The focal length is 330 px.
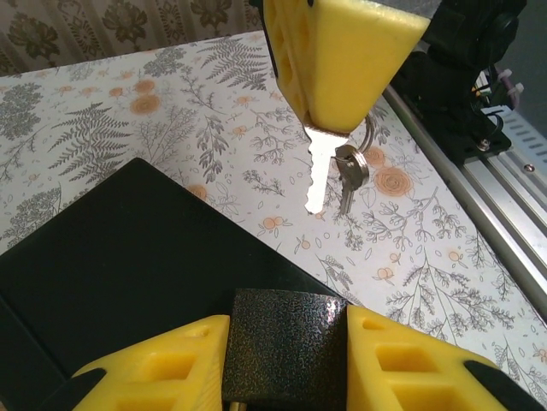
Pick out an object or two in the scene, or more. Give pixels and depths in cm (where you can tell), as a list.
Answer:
- key (316,171): 10.2 cm
- padlock (286,330): 8.5 cm
- black box (128,248)

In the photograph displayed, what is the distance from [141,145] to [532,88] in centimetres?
50.6

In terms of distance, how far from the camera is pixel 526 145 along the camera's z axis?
37.7 cm

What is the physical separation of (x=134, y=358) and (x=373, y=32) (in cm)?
10.0

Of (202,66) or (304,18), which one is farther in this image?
(202,66)

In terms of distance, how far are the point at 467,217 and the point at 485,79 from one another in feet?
0.76

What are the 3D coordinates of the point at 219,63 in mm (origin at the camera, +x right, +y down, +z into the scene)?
(-85, -210, 490)

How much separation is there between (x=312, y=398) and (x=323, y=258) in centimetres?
23.1

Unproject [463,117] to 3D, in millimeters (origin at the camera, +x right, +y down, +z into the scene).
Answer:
(219, -103, 386)

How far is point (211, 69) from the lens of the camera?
481 millimetres

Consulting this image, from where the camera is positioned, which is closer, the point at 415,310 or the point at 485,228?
the point at 415,310

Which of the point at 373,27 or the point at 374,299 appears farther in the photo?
the point at 374,299

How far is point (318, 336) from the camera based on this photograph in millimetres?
84

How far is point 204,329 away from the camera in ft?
0.27

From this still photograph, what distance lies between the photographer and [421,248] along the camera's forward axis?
1.014 feet

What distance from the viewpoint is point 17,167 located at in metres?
0.39

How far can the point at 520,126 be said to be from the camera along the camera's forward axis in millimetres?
394

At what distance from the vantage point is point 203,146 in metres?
0.40
